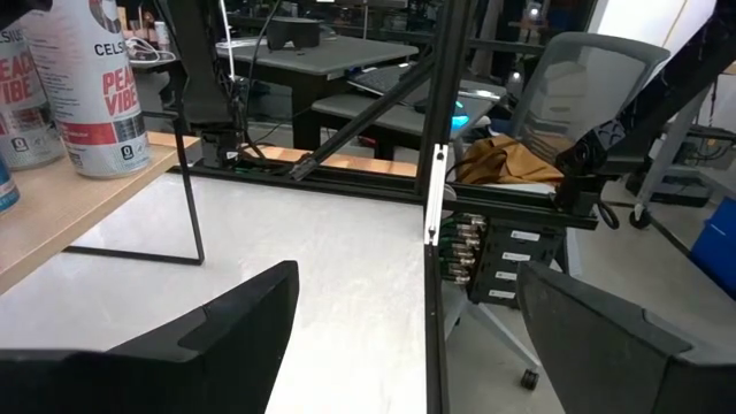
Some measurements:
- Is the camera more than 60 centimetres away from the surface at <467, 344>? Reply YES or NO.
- YES.
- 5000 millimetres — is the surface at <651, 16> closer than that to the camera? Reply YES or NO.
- YES.
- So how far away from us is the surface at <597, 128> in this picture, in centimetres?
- Close to 54.1 centimetres.
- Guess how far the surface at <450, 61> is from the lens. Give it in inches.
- Approximately 19.7 inches.
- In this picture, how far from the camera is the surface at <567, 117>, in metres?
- Estimated at 1.078 metres.
